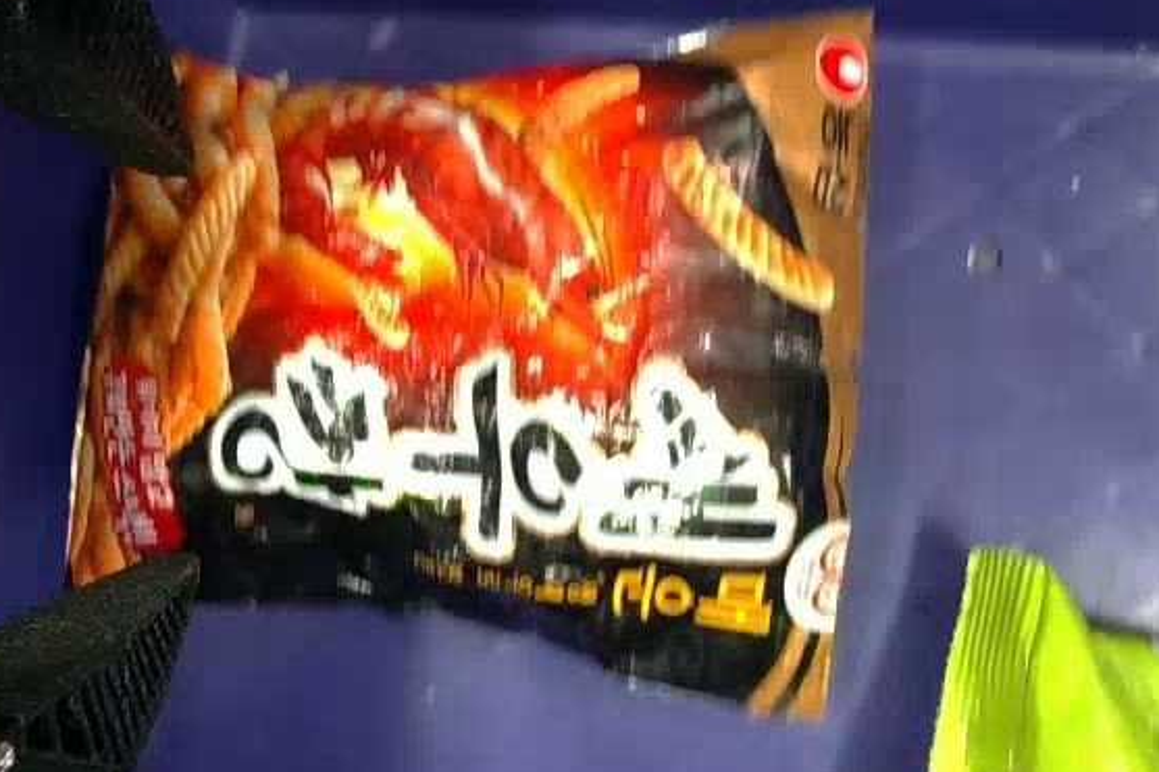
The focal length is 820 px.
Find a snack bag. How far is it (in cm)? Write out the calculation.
Pixel: (504, 327)
Edges: (95, 321), (855, 367)
Size in the image = √((855 - 95)² + (367 - 321)²) = 761 px
True size ≈ 19.3 cm
Depth = focal length · true size / size in the image = 820 · 19.3 / 761 = 20.8 cm
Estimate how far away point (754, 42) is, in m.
0.196
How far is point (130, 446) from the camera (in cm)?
20.9
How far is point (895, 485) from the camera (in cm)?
20.8
